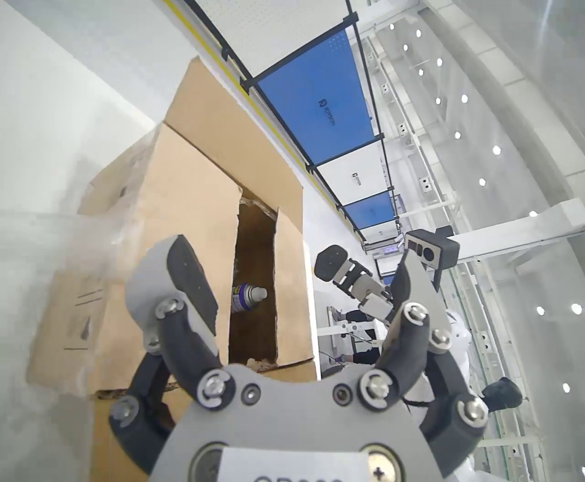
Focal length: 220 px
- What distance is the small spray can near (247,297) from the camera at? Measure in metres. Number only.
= 0.325
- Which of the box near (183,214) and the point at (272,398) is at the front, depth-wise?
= point at (272,398)
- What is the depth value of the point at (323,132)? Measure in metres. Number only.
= 2.743
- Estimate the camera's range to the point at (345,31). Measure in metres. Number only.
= 1.769
